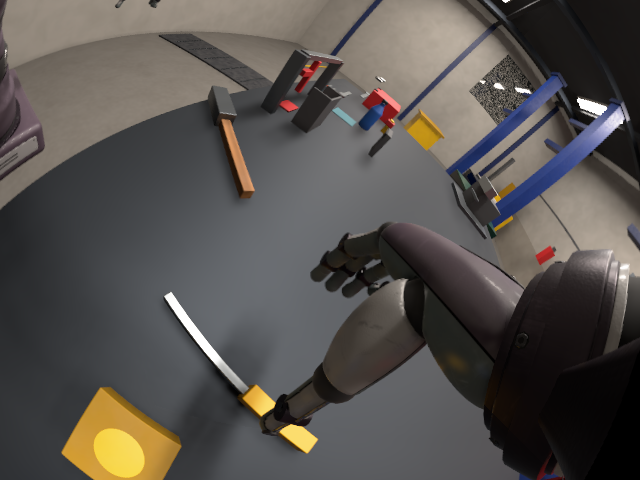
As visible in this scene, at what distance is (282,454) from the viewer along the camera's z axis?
0.852ft

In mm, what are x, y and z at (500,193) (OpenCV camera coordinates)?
(5832, -1503, 6301)

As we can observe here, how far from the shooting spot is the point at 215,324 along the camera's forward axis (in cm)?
32.5

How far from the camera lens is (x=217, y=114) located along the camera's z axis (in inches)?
20.86

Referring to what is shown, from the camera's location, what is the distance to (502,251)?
20.066ft

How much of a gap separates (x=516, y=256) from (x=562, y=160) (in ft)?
12.896

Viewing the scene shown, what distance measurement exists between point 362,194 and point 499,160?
27.814 ft

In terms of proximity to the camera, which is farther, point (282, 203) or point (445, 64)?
point (445, 64)

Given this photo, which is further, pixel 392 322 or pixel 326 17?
pixel 326 17

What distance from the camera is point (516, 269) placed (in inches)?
206.30

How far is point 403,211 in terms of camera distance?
906 mm

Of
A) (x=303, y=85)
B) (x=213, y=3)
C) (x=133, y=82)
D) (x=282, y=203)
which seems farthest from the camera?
(x=213, y=3)

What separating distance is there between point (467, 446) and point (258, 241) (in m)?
0.822

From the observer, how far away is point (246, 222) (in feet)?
1.502

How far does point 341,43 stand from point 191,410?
8558 mm

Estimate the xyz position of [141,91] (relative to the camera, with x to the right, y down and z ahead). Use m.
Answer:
(-1.639, -1.364, 1.524)

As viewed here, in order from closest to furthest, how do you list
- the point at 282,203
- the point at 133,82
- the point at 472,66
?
the point at 282,203 < the point at 133,82 < the point at 472,66

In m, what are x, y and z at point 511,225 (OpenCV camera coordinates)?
(6.299, -0.477, 6.310)

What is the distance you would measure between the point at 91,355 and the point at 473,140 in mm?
8866

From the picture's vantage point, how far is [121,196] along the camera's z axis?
1.055ft

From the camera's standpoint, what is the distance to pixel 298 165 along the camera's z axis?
2.170 feet

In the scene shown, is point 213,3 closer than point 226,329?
No

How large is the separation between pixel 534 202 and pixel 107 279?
9.260 metres
